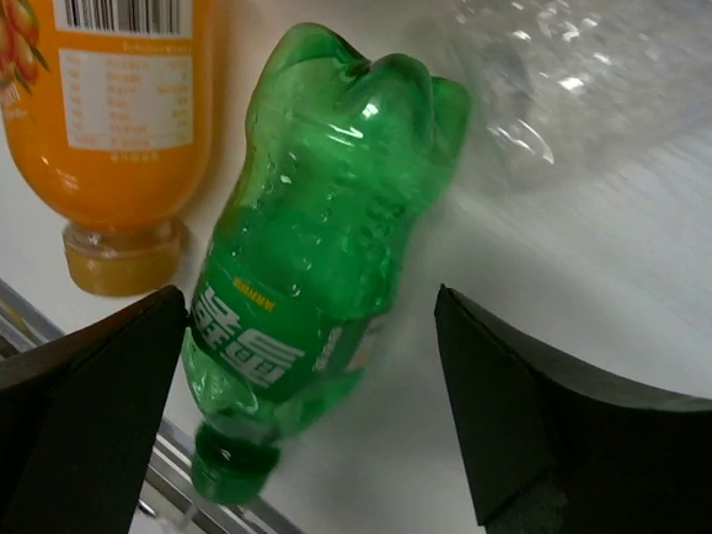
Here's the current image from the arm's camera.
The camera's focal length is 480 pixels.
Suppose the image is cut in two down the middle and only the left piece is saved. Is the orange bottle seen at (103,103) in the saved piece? yes
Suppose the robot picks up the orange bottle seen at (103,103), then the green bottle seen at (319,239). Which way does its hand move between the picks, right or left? right
